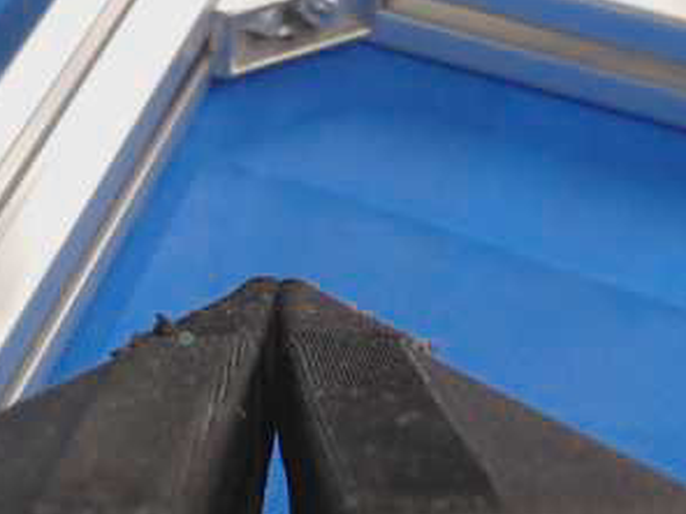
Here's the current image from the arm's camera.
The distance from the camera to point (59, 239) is 24.5 centimeters.
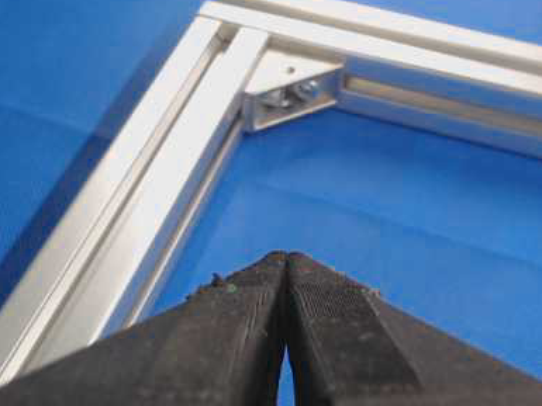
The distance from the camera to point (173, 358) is 9.1 centimeters.
